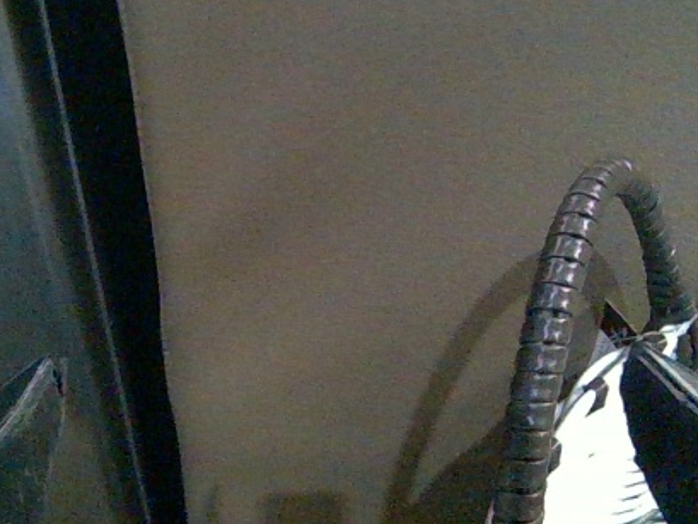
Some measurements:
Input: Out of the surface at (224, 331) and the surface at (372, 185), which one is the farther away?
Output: The surface at (224, 331).
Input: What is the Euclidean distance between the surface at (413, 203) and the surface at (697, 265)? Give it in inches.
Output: 4.5 inches.
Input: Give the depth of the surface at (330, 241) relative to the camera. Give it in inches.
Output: 11.0 inches.
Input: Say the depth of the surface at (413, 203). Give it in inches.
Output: 10.6 inches.
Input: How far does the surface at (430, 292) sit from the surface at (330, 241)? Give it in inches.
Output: 1.9 inches.
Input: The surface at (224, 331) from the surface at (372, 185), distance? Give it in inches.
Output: 3.9 inches.
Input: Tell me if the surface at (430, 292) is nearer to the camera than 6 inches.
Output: Nope.
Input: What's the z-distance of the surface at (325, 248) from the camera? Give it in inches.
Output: 11.1 inches.
